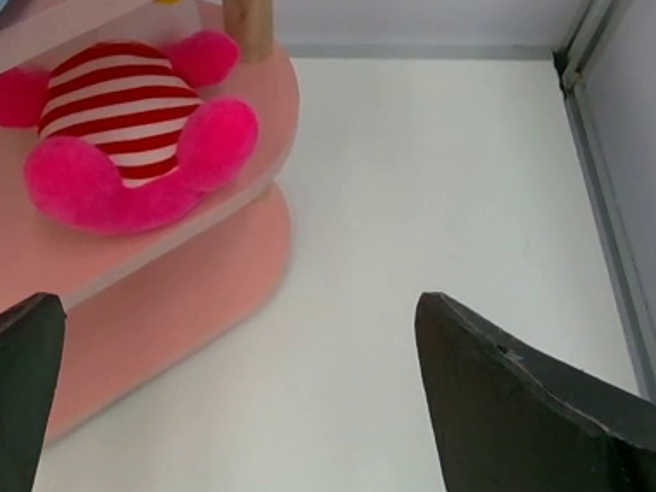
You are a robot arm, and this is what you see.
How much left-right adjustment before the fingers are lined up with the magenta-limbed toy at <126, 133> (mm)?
left by 57

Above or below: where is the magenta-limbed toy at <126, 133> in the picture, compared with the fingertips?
above

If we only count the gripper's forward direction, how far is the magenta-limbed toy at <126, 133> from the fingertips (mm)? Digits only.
158

